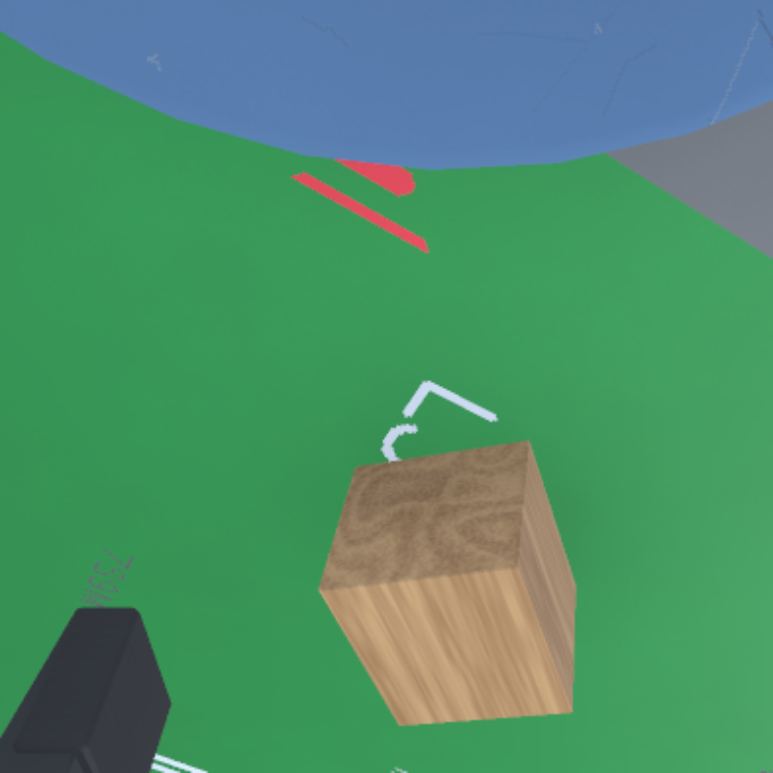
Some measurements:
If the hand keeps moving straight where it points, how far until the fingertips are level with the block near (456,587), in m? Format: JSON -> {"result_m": 0.042}
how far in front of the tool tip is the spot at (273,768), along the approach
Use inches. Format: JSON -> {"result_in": 3.7}
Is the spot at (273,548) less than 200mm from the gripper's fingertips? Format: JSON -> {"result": true}
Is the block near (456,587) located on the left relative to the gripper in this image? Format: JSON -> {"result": true}
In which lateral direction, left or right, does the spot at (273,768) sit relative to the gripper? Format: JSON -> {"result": "left"}
